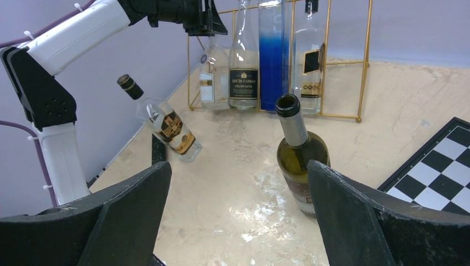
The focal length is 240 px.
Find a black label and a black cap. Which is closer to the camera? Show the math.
Black label: at (244, 77), depth ≈ 62.3 cm
Black cap: at (287, 102), depth ≈ 27.8 cm
Depths: 27.8 < 62.3
Answer: black cap
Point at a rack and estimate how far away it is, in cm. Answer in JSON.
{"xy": [363, 84], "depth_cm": 58.5}
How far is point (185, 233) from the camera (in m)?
0.544
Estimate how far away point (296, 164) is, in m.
0.332
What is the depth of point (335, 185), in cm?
10.3
